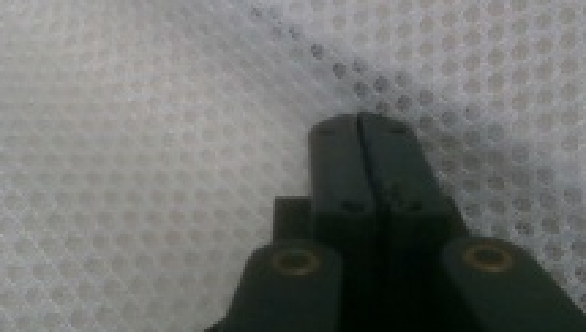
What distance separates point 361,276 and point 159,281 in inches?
1.57

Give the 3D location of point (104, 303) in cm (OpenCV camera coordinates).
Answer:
(-3.1, 2.3, 10.1)

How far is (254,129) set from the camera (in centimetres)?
11.5

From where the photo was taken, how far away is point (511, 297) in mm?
63

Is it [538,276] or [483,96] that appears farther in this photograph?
[483,96]

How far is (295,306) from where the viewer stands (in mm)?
64

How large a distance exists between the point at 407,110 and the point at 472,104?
11 mm

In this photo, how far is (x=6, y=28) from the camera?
0.449 ft

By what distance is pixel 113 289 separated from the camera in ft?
0.333

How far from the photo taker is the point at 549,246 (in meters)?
0.094

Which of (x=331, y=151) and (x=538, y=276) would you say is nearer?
(x=538, y=276)

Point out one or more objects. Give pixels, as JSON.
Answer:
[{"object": "mesh", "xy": [134, 44]}]

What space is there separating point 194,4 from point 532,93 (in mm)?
70

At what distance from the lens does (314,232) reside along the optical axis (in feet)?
0.256

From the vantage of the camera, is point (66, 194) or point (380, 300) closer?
point (380, 300)

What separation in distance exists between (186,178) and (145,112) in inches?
0.71

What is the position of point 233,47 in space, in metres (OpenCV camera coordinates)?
(-0.012, -0.024, 0.120)

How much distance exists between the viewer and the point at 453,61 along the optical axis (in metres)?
0.103
